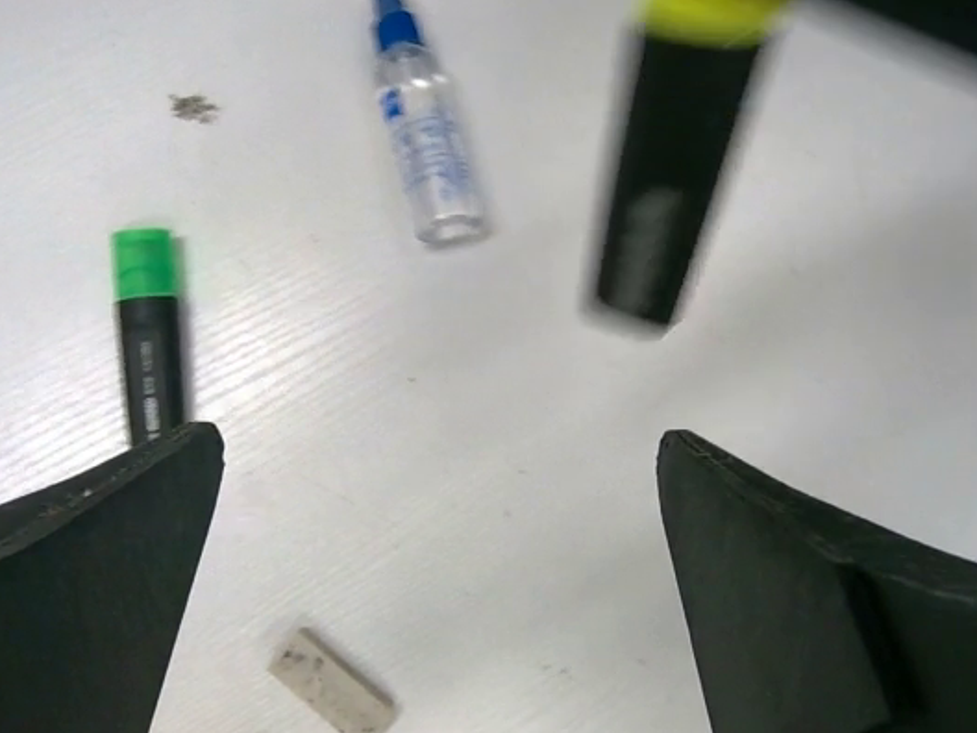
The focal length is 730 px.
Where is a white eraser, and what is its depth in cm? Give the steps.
Pixel: (330, 687)
Edges: (280, 642), (386, 732)
Size in the image = √((386 - 280)² + (732 - 642)²) = 139 px
Physical size ≈ 5.9 cm
Distance = focal length · physical size / size in the image = 730 · 5.9 / 139 = 31.0 cm
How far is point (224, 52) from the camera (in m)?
0.353
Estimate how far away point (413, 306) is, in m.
0.340
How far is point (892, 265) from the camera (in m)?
0.355
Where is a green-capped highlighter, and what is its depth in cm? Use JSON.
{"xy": [150, 335], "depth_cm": 31.7}
